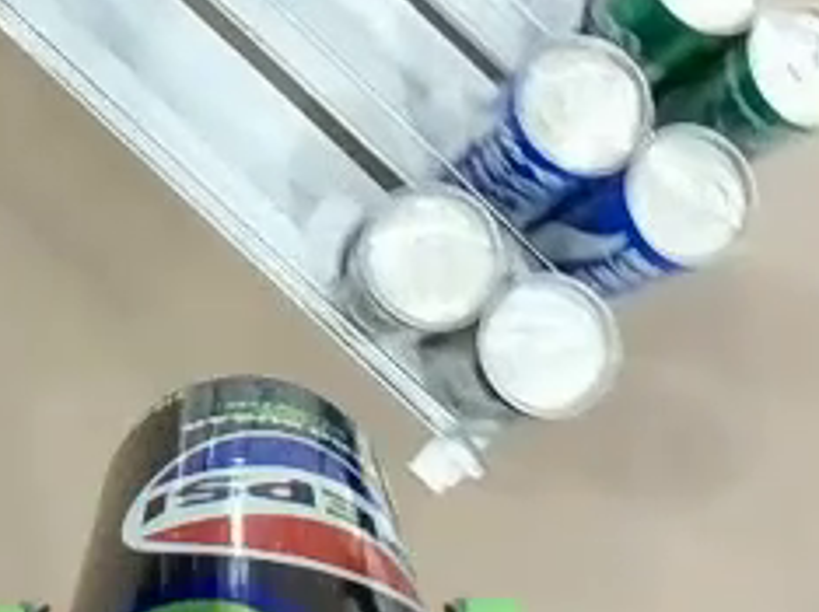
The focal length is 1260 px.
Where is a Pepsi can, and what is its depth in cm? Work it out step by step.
Location: (572, 124)
Opposite edges: (504, 88), (611, 173)
Apparent size = √((611 - 504)² + (173 - 88)²) = 137 px
Physical size ≈ 4.9 cm
Distance from the camera = focal length × physical size / apparent size = 1260 × 4.9 / 137 = 45.1 cm
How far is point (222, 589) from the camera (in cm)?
12.6
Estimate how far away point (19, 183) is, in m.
0.563
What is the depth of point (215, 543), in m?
0.138
